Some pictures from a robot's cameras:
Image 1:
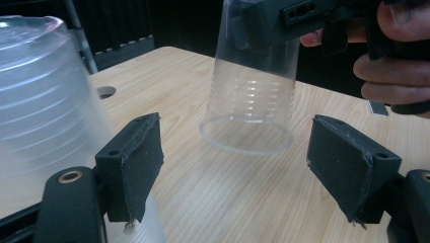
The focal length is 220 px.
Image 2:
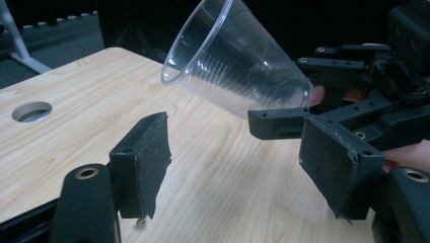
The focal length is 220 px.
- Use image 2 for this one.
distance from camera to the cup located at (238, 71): 5 inches
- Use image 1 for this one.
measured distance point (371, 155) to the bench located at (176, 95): 14 inches
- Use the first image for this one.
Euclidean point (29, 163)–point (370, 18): 7 inches
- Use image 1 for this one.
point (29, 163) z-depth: 3 inches
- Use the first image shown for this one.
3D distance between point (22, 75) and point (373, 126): 15 inches
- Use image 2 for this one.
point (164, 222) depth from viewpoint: 10 inches
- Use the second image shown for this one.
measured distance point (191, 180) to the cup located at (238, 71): 8 inches
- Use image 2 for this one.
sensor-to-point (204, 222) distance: 10 inches
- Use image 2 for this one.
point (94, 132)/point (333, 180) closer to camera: point (333, 180)
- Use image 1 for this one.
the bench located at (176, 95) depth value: 15 inches
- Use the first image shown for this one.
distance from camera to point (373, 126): 13 inches
